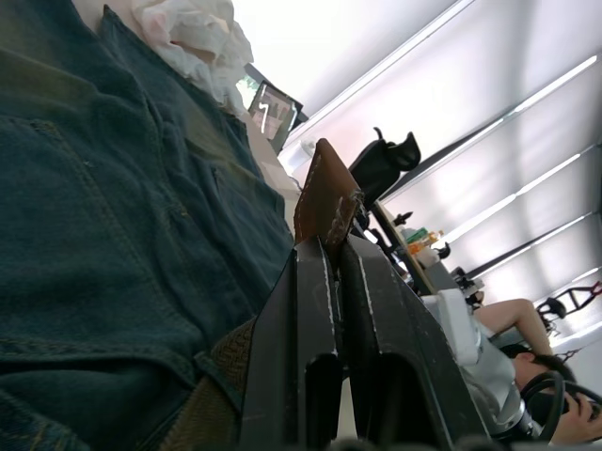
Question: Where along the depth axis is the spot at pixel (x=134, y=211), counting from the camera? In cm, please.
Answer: That's 27.7 centimeters.

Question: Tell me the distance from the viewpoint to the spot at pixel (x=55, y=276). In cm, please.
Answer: Maybe 19.2 centimeters.

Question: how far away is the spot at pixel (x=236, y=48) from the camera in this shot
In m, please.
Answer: Approximately 0.661 meters.

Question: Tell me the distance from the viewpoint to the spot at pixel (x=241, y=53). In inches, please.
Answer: I'd say 26.9 inches.

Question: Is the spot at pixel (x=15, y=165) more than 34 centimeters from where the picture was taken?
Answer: No

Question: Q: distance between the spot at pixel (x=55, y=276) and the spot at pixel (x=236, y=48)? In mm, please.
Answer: Somewhere around 582 millimeters.

